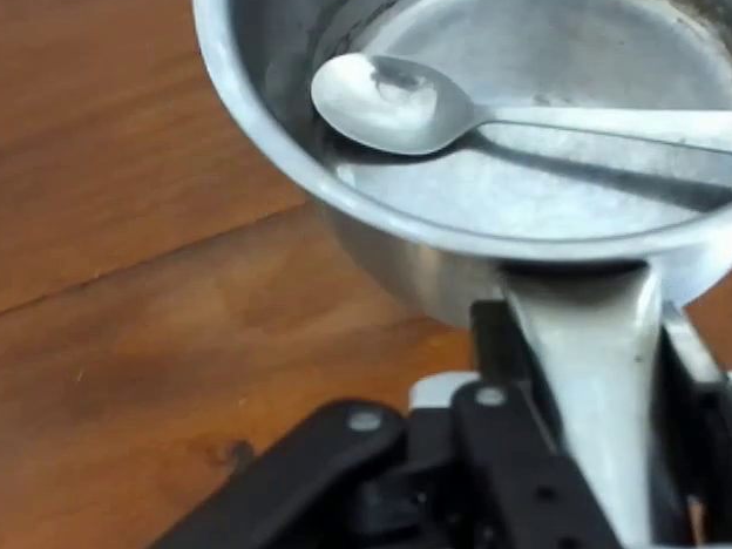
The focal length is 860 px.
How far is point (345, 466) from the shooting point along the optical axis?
4.34 inches

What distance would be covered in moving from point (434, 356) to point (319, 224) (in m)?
0.079

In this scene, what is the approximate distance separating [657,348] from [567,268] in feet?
0.071

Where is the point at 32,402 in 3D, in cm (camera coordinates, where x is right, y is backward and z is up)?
(-14.6, -39.1, -5.7)

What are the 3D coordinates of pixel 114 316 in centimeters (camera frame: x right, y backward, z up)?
(-11.2, -39.3, -1.8)

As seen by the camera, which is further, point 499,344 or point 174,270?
point 174,270

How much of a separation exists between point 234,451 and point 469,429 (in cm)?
28.1

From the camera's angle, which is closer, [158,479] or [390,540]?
[390,540]

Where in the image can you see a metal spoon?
[555,117]

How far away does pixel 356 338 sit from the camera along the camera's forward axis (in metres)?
0.383

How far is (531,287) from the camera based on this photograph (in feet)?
0.489

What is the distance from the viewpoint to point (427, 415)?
130mm

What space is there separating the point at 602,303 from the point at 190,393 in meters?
0.272

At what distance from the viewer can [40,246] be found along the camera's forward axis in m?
0.399

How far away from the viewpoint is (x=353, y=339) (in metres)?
0.383

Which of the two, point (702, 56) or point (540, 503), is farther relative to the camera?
point (702, 56)

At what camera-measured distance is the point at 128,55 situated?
40.7 cm

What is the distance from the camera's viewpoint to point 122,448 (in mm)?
386
